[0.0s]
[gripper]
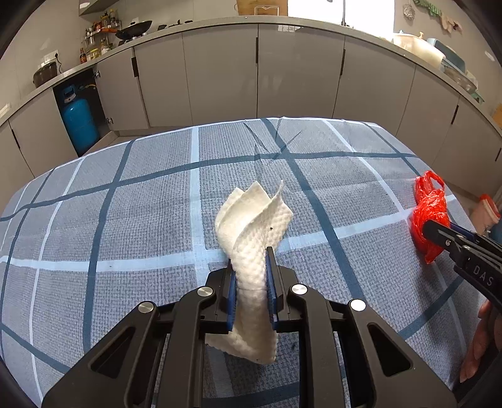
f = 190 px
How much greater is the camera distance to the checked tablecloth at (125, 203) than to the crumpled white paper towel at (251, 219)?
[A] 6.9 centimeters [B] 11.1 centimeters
[A]

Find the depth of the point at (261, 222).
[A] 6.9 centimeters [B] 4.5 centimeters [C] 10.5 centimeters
[C]

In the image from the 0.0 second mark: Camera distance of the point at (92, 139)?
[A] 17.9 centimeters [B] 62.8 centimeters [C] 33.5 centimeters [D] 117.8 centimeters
[D]

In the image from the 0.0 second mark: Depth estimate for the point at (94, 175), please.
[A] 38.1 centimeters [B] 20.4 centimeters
[B]

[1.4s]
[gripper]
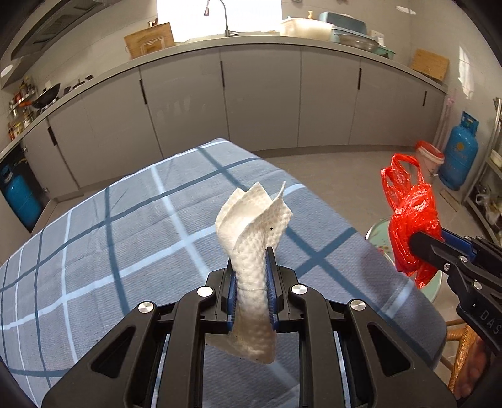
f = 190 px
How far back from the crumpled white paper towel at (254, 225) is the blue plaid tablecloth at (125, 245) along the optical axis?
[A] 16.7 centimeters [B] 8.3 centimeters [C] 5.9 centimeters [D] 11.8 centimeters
[D]

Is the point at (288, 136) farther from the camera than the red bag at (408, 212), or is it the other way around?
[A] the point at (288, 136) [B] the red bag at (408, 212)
[A]

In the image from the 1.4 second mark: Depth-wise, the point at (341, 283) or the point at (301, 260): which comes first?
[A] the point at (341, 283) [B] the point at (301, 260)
[A]

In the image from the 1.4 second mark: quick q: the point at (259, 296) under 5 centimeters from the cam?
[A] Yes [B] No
[B]

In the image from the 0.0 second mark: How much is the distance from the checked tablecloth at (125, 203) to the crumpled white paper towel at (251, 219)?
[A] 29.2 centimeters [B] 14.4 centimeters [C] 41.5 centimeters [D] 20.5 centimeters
[B]

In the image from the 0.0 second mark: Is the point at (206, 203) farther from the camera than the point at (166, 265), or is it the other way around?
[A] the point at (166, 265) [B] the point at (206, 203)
[B]

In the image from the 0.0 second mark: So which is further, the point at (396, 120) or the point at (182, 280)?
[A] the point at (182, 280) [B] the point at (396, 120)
[B]

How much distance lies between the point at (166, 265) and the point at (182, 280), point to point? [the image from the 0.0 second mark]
1.8 centimeters

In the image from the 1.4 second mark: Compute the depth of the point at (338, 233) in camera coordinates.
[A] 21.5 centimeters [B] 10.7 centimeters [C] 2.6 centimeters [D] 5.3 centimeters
[A]

